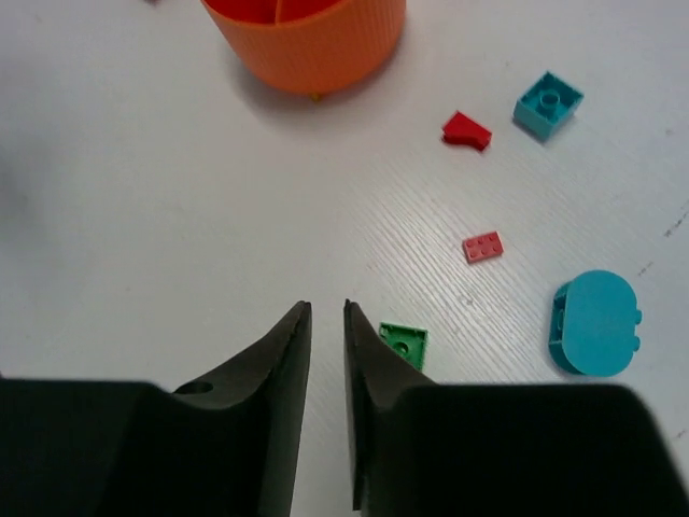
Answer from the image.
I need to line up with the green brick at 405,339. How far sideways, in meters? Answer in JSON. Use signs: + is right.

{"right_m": 0.046}

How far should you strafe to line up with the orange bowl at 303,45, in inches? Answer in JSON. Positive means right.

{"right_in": -0.9}

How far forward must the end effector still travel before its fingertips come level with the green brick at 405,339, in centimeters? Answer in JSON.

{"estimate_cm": 5.8}

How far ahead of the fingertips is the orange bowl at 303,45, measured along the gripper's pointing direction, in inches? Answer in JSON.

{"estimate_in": 8.1}

